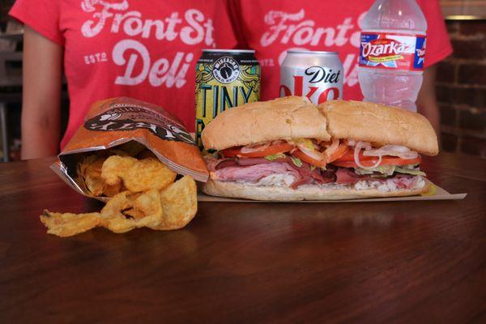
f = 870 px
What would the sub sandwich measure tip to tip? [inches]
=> Approximately 9in.
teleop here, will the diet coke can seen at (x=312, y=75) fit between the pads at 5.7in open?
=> Yes.
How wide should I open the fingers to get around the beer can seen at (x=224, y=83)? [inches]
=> Approximately 3in.
